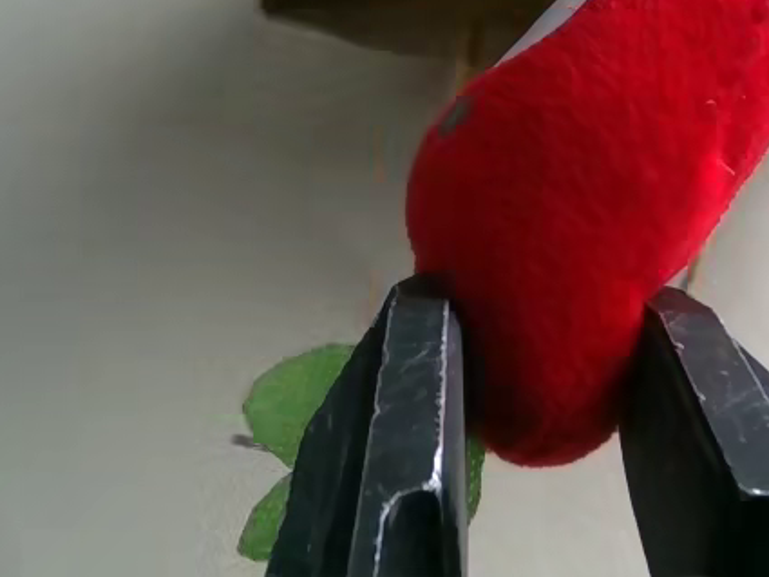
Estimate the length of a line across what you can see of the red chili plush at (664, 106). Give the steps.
True span ≈ 3.0 cm
Edges: (543, 40), (759, 159)
Span in pixels = sqrt((759 - 543)^2 + (159 - 40)^2) = 247 px
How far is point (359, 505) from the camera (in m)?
0.057
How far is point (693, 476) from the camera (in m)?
0.064
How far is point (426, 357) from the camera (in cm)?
7.0
